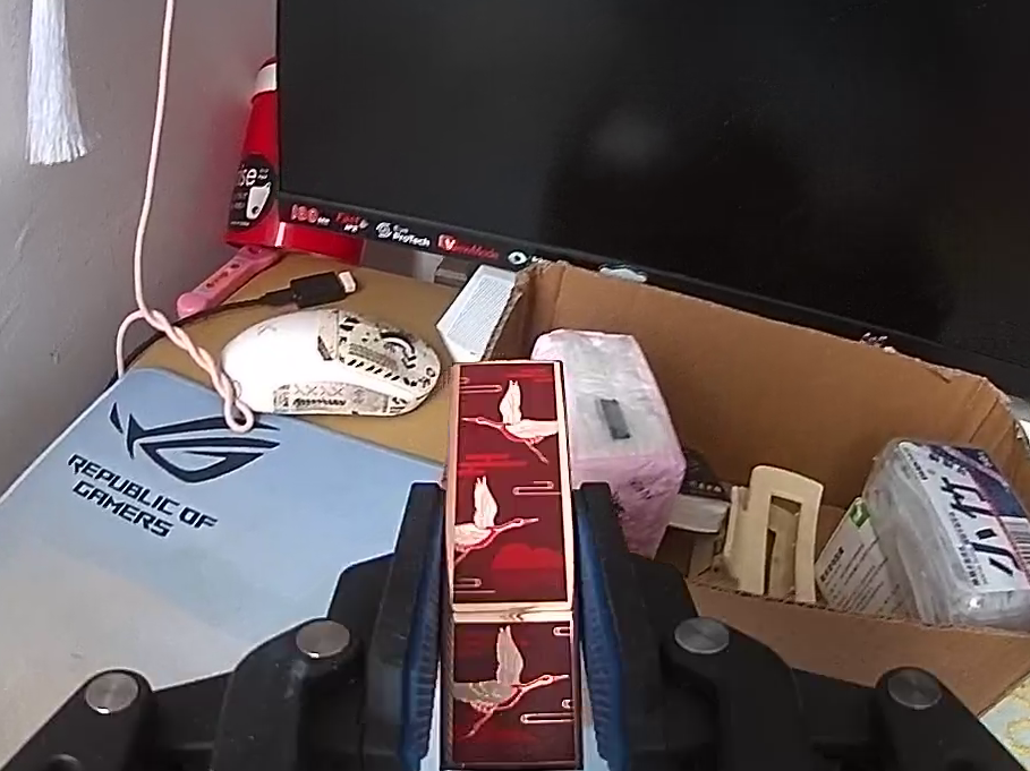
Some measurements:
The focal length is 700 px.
With only the camera's flash lighting them and equally reflective surfaces, which should I tell someone will look brighter, the pink tissue pack or the white mouse? Answer: the pink tissue pack
Suppose the pink tissue pack was accidentally set down in the white mouse's spot. To return it, should it go right or left in this view? Answer: right
If my eyes are on the white mouse and I'm where the camera is, should I glance left or right to spot the pink tissue pack? Answer: right
Does dragging the cardboard box near (749, 387) rightward take it away from the middle of the image? Answer: yes
